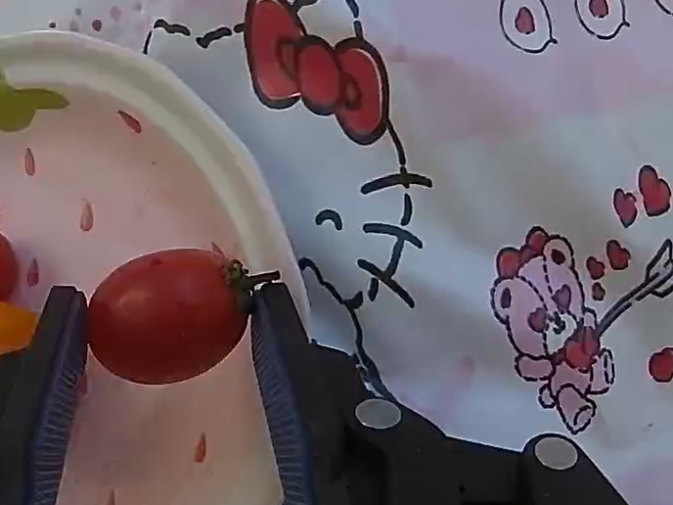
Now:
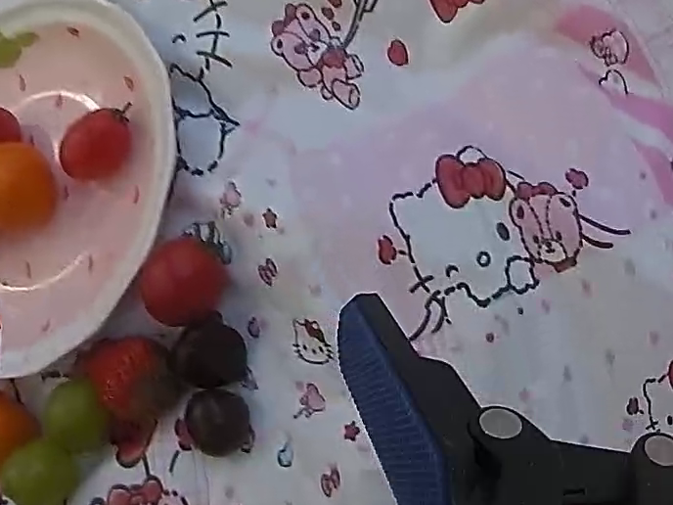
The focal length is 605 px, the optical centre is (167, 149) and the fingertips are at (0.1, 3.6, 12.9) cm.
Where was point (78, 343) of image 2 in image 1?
out of view
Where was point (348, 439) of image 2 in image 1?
out of view
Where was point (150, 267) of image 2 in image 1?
out of view
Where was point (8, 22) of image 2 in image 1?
[16, 64]
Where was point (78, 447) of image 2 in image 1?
out of view
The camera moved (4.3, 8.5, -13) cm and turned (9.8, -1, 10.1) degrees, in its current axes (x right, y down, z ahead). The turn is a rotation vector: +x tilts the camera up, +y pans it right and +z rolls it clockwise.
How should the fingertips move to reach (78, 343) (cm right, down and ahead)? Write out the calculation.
In image 1: out of view, so can't triangulate
Estimated depth: about 23.0 cm
Right of the camera: about -3.5 cm
Down from the camera: about 7.7 cm
Offset = (right, down, depth) - fingertips = (-3.5, 7.7, 23.0) - (0.1, 3.6, 12.9) = (-3.6, 4.1, 10.1) cm
If I closed now, would that point be between the fingertips? no
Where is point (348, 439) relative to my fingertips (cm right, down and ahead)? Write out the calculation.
In image 1: out of view, so can't triangulate
Estimated depth: about 17.7 cm
Right of the camera: about 6.0 cm
Down from the camera: about 9.6 cm
Offset = (right, down, depth) - fingertips = (6.0, 9.6, 17.7) - (0.1, 3.6, 12.9) = (5.9, 6.0, 4.8) cm
If I closed now, would that point be between the fingertips? no
